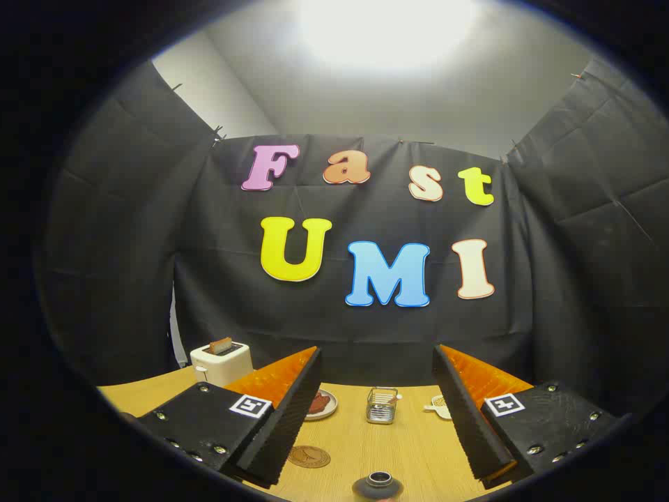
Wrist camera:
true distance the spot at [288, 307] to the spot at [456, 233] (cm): 78.5
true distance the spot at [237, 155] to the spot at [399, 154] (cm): 99.1
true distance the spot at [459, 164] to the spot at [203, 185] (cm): 150.0
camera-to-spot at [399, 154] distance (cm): 105.0
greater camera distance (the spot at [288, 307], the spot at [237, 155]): spot at [237, 155]
